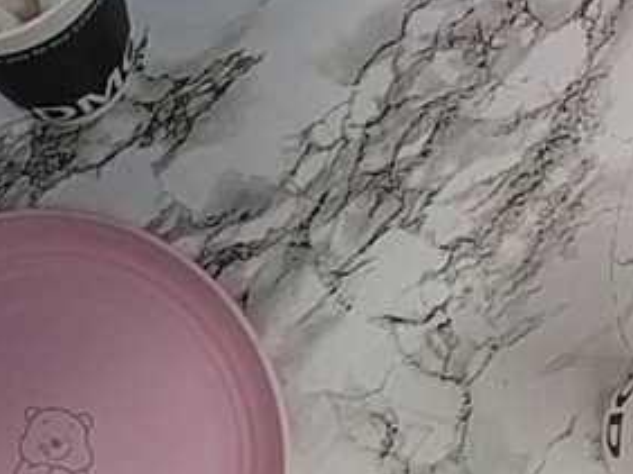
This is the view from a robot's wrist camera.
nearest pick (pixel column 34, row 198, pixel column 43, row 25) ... pixel column 43, row 25
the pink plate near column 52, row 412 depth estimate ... 11.8 inches
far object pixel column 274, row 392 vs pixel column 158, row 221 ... pixel column 158, row 221
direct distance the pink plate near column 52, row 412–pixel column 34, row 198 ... 3.8 inches
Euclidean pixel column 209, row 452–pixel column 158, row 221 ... 4.0 inches
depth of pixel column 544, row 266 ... 12.8 inches
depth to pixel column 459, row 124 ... 13.5 inches
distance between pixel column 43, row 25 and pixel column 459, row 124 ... 7.5 inches
